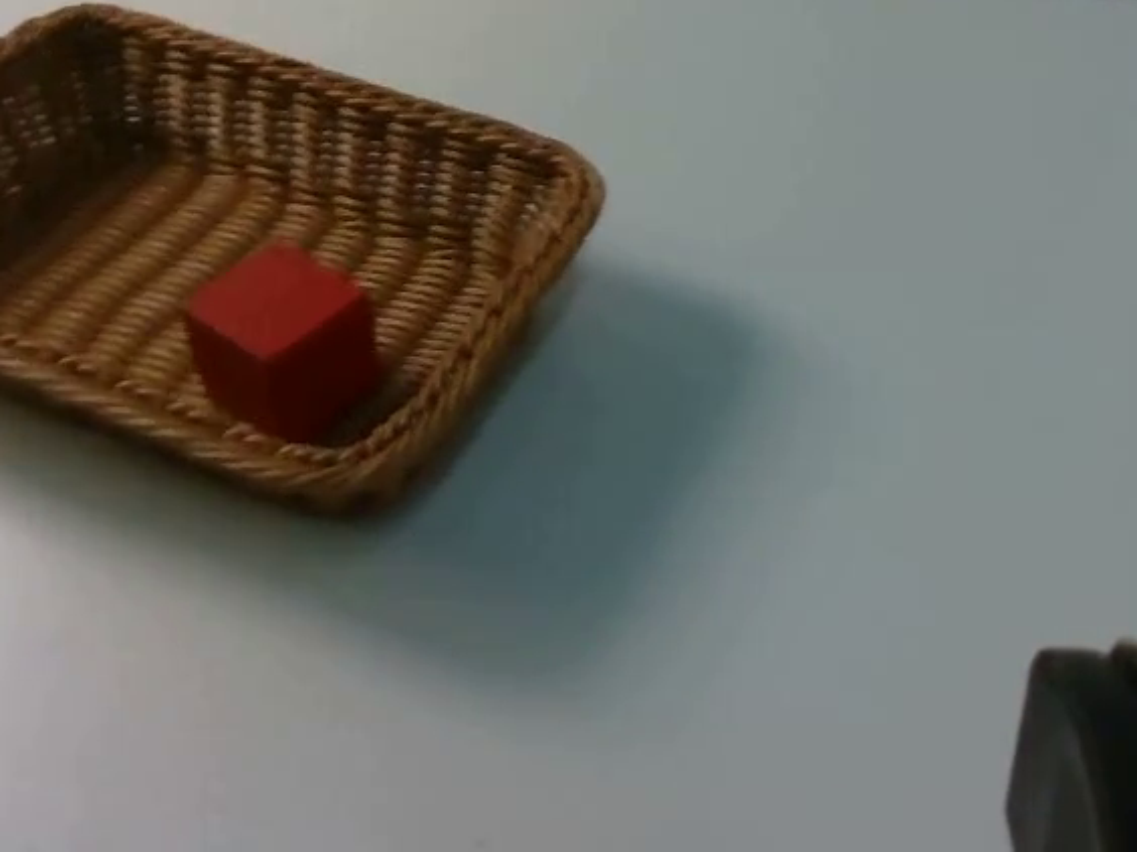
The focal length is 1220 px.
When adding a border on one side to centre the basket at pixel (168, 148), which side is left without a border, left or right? right
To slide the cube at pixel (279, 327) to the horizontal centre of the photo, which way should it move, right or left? right
